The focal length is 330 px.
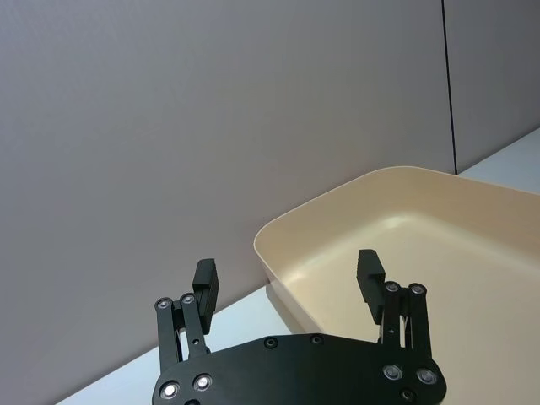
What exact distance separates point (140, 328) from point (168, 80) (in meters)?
0.272

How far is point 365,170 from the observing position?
1.533 ft

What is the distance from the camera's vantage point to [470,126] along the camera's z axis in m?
0.547

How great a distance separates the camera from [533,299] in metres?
0.306

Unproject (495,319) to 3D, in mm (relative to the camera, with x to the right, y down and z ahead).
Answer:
(206, 105, 298)

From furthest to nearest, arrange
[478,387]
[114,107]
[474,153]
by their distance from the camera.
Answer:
[474,153]
[114,107]
[478,387]

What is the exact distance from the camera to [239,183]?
0.382 metres

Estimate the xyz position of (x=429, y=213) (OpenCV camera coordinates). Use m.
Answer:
(0.211, 0.012, 0.436)

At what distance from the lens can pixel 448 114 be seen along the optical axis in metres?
0.513

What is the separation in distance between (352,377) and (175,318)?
83 mm

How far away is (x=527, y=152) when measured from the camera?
1.883 feet

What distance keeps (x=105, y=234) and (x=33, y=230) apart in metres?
0.059

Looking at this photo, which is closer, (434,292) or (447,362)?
(447,362)

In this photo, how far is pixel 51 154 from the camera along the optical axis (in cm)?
29.0

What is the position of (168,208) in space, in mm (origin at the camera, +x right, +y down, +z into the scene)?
(-107, 5, 351)

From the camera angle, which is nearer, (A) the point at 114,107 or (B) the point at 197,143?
(A) the point at 114,107

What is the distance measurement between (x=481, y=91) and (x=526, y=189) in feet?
0.574

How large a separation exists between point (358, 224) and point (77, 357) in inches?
14.66

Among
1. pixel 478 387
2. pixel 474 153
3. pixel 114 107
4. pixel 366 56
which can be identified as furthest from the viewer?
pixel 474 153

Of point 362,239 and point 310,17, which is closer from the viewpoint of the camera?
point 310,17

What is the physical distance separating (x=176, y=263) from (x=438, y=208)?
12.96 inches

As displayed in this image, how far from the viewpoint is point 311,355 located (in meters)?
0.117

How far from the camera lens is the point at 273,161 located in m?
0.394
